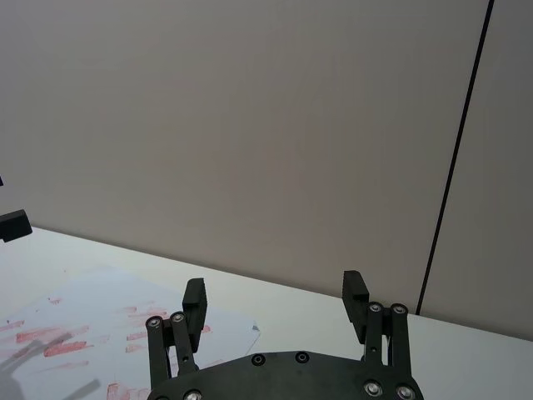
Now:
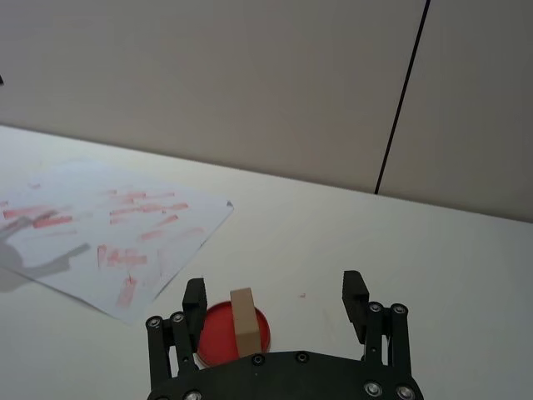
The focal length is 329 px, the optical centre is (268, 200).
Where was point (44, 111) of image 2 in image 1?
[76, 215]
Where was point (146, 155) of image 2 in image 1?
[170, 262]
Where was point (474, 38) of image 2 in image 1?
[514, 159]
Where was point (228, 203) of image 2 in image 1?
[254, 327]
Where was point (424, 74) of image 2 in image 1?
[463, 192]
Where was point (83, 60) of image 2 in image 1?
[118, 171]
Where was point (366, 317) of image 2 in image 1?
on the gripper
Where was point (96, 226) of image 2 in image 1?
[110, 355]
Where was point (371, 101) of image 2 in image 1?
[407, 217]
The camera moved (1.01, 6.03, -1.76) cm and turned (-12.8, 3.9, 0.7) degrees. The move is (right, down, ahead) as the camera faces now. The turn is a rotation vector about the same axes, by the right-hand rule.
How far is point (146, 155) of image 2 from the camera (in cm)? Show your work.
In image 1: (170, 262)
Lens distortion: small
Without the rotation = (170, 262) rotated by (12.8, -3.9, -0.7) degrees = (147, 190)
Parallax in y = 190 - 155 = 35 px
Pixels from centre = 190 - 200 = -10 px
Depth = (focal length * move down - pixels from centre * move ahead) / parallax = (329 * 6.03 - (-10) * (-1.76)) / 35 = (1983.87 - 17.6) / 35 = 1966.27 / 35 = 56.2 cm
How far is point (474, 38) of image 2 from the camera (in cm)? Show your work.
In image 1: (514, 159)
Lens distortion: small
Without the rotation = (514, 159) rotated by (12.8, -3.9, -0.7) degrees = (492, 82)
Parallax in y = 82 - 38 = 44 px
Pixels from centre = 82 - 200 = -118 px
Depth = (focal length * move down - pixels from centre * move ahead) / parallax = (329 * 6.03 - (-118) * (-1.76)) / 44 = (1983.87 - 207.68) / 44 = 1776.19 / 44 = 40.4 cm
